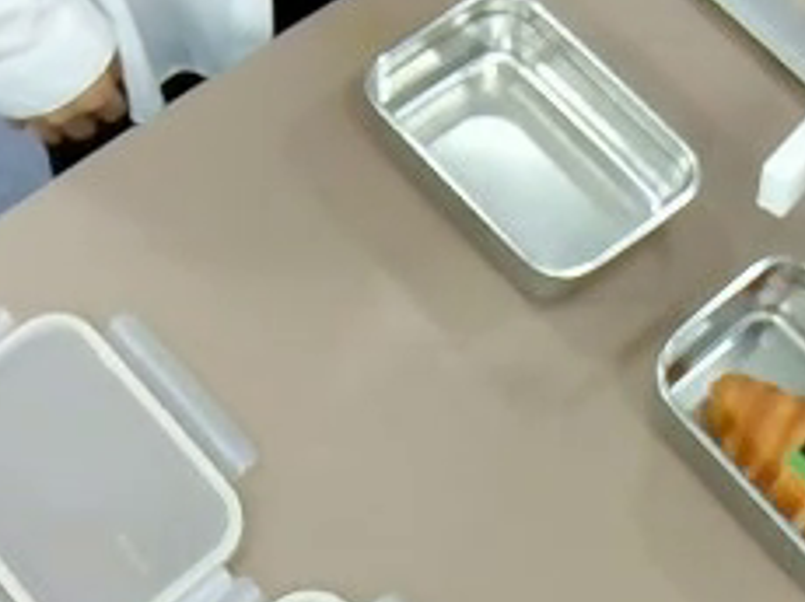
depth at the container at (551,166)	761 millimetres
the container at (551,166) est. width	181 millimetres
